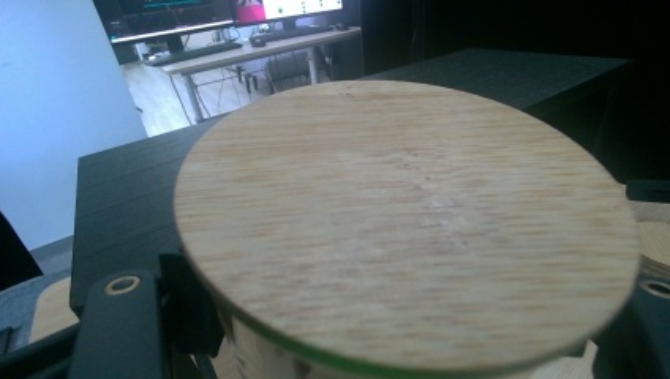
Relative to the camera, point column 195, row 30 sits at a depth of 1.7 m.
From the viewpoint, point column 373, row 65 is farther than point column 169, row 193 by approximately 1.4 m.
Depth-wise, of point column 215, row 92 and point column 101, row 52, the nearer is point column 101, row 52.
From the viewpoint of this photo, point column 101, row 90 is 1.4 m away.
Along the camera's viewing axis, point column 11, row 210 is 1.4 m out.
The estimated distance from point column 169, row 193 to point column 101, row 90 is 1.6 m.
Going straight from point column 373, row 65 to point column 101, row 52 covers 1.2 m.
